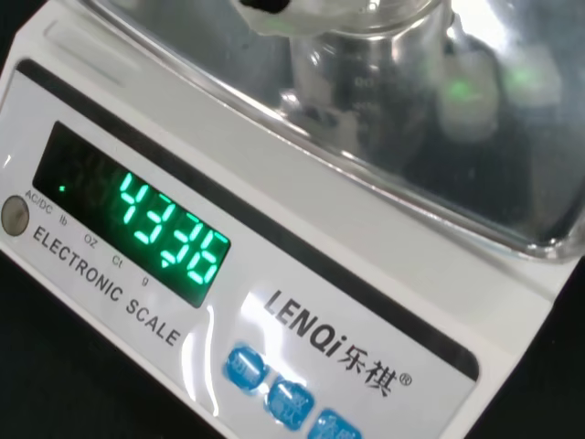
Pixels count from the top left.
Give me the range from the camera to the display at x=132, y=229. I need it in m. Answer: 0.181 m
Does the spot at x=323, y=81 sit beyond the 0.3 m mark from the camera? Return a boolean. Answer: false
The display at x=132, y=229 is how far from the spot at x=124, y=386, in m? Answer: 0.061 m
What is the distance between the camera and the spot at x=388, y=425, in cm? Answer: 15.2 cm
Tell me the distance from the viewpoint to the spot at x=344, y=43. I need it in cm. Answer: 15.8 cm
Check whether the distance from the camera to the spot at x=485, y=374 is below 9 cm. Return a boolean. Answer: false
